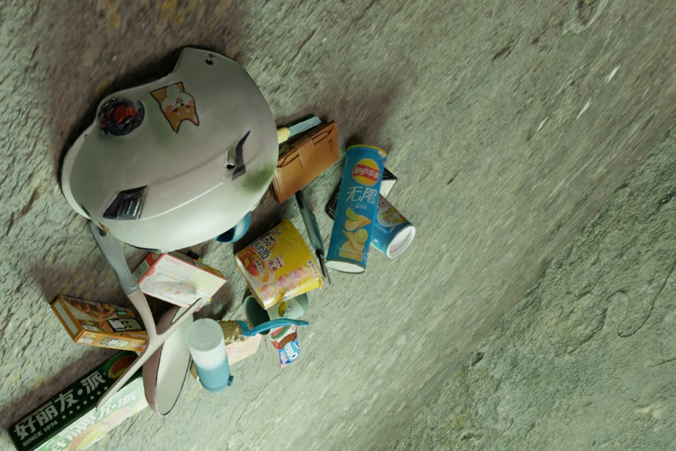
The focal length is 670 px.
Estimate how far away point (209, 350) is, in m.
1.196
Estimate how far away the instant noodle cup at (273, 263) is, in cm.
115.2
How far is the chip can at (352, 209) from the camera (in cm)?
112.7
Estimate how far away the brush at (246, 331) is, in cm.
120.0
